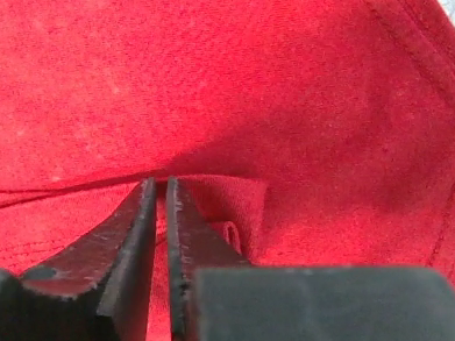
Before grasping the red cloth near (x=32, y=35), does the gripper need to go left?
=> Yes
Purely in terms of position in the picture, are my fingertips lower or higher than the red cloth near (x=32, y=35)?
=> Lower
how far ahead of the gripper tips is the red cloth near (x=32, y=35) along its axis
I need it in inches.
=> 1.5 inches
